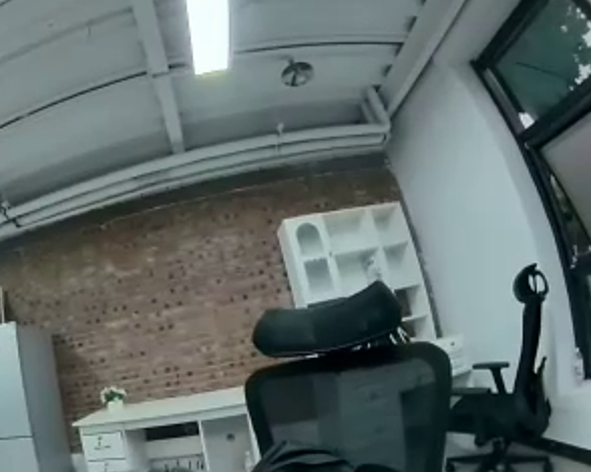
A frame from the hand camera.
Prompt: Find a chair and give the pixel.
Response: column 354, row 394

